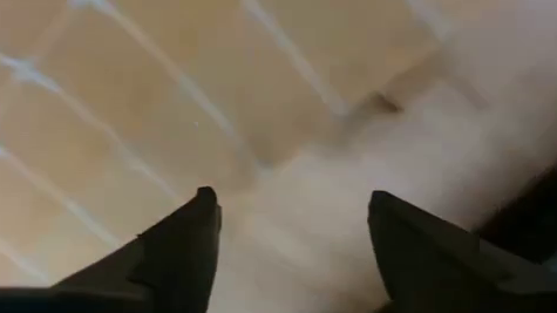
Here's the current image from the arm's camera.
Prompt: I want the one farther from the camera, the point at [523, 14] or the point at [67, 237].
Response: The point at [67, 237] is more distant.

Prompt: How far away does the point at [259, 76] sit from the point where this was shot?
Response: Maybe 12.1 centimeters.

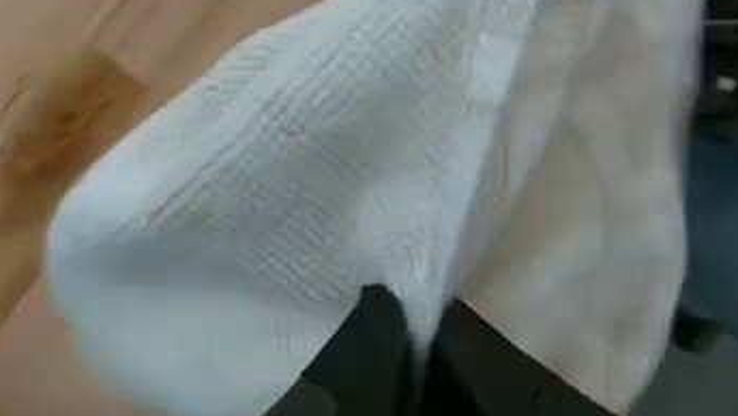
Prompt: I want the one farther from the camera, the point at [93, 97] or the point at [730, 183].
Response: The point at [730, 183] is more distant.

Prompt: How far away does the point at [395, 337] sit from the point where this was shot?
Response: Maybe 8.5 centimeters.

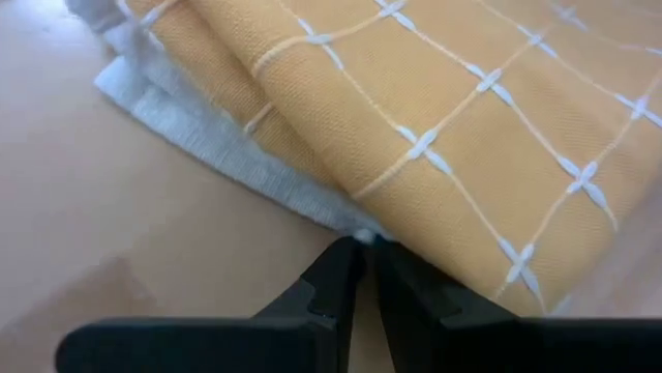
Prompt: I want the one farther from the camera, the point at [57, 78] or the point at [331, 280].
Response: The point at [57, 78] is more distant.

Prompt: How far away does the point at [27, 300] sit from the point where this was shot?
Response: Maybe 8.7 centimeters.

